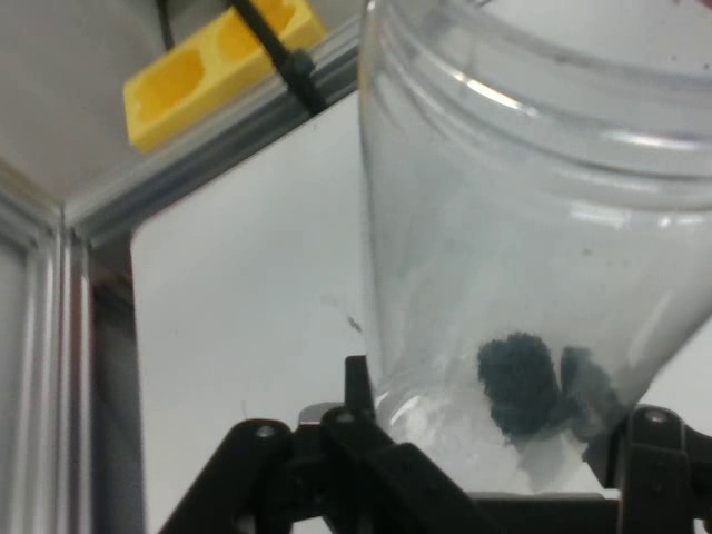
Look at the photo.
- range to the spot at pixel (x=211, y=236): 69 cm.
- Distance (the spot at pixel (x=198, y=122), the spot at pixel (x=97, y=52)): 67 cm.
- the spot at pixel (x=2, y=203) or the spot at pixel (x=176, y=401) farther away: The spot at pixel (x=2, y=203).
